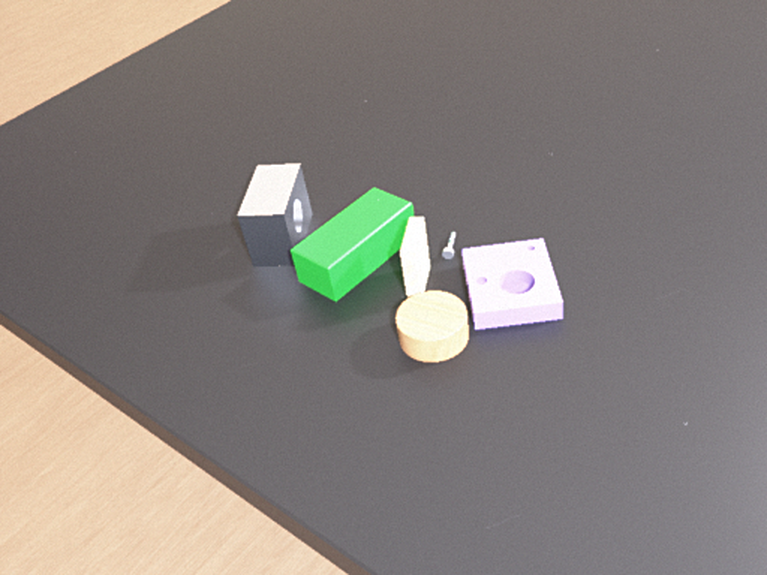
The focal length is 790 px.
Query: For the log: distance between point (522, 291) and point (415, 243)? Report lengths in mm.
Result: Approx. 91 millimetres.
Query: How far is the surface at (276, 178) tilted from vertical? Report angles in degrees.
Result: Approx. 90 deg.
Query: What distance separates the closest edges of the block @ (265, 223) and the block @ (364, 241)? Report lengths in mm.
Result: Approx. 18 millimetres.
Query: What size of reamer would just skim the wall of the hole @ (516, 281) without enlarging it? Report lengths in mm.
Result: Approx. 28 millimetres.
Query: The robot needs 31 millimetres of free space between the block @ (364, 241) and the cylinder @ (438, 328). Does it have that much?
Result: Yes.
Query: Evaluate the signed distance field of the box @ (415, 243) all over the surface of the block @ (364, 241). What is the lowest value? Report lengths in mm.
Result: Approx. 26 millimetres.
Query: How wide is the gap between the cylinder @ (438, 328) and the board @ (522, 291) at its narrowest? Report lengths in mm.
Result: Approx. 6 millimetres.
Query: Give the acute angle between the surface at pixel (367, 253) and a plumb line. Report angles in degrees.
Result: Approx. 0 deg.
